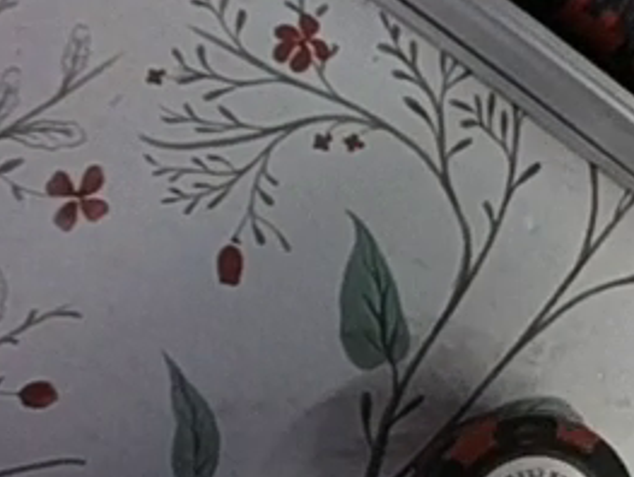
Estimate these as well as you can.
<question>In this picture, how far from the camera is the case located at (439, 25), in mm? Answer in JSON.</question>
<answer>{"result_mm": 167}</answer>
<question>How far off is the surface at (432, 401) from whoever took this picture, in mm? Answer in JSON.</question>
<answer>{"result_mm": 168}</answer>
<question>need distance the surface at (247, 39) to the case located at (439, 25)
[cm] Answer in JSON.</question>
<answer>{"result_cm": 4.2}</answer>
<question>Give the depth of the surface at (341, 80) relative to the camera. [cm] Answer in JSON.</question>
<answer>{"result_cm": 17.6}</answer>
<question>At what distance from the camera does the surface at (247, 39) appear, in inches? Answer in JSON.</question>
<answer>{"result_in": 6.9}</answer>
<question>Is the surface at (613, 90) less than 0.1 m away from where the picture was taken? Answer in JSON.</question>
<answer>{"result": false}</answer>
